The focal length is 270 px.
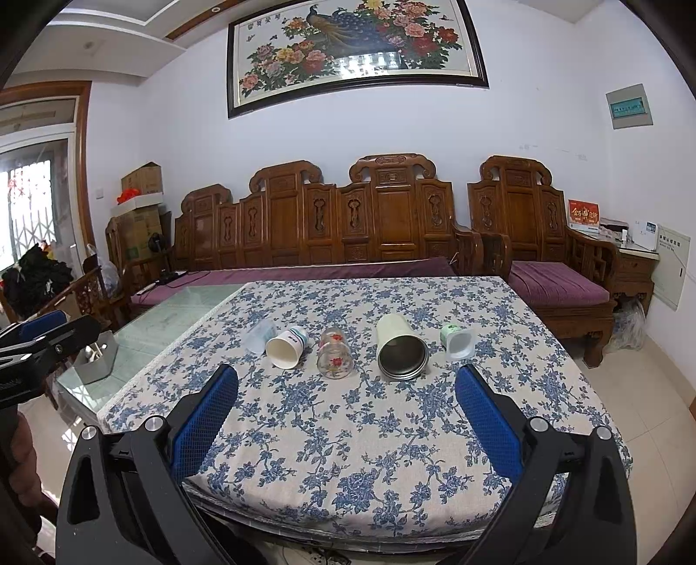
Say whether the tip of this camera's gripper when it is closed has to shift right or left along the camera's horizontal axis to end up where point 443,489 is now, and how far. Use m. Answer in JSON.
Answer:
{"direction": "right", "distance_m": 0.118}

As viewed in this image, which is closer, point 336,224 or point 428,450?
point 428,450

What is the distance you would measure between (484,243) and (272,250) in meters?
1.283

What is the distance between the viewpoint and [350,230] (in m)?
1.594

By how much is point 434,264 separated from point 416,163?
619mm

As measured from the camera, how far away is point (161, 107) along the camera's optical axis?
5.194 feet

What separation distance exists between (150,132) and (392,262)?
2.545 meters

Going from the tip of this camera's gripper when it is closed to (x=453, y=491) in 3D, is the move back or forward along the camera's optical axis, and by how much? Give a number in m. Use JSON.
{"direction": "forward", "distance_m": 0.109}

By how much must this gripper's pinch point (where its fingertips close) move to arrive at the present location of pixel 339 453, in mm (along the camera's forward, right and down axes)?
(191, -10, 184)

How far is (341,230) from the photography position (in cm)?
160.8

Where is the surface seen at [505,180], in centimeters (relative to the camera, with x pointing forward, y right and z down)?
(132.6, 97.2, -68.8)

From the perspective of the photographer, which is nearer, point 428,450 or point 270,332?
point 428,450

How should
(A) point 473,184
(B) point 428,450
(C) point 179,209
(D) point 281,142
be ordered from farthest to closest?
(C) point 179,209 > (D) point 281,142 > (A) point 473,184 > (B) point 428,450

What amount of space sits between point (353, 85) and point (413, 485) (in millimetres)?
1896

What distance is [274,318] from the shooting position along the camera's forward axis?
73.9 cm

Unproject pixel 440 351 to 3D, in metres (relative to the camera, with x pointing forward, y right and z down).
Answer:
(0.521, 0.194, 0.122)

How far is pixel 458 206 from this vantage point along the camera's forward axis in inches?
58.69

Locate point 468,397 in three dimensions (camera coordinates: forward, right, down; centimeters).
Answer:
(9.7, 5.1, 4.3)

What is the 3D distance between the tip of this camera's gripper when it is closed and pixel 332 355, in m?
0.383

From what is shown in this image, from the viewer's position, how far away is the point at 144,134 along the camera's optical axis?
1.712 metres

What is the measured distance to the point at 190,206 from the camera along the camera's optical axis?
5.963 ft

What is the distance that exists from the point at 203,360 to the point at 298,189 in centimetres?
135.0

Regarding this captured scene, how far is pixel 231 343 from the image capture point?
62.2cm

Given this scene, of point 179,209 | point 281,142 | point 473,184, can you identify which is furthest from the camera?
point 179,209

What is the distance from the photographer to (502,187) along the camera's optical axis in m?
1.340

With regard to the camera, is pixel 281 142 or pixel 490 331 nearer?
pixel 490 331

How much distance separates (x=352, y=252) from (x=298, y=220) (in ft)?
1.352
